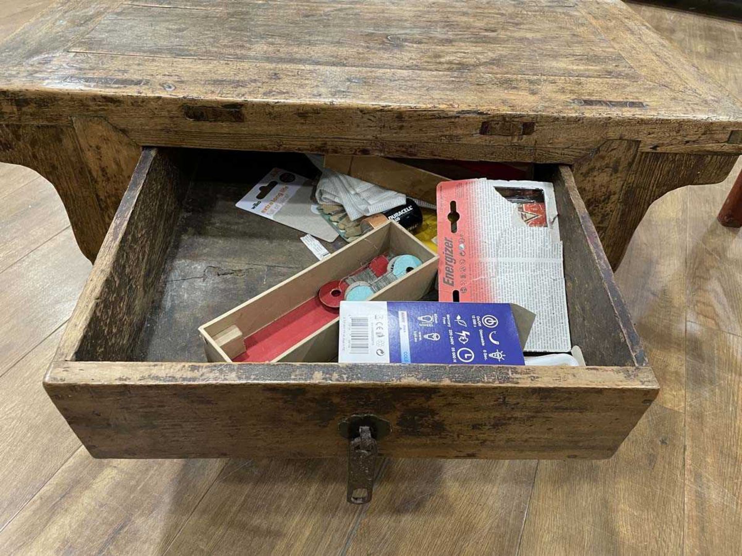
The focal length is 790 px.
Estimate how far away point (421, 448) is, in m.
0.54
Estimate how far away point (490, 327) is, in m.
0.55
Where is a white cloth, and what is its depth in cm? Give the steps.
Pixel: (354, 193)
Edges: (319, 181), (400, 205)
Size in the image = √((400 - 319)² + (205 - 181)²) = 84 px
Real size ≈ 7.5 cm
Distance = focal length × real size / size in the image = 790 × 7.5 / 84 = 70.5 cm
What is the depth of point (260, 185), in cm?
74.6
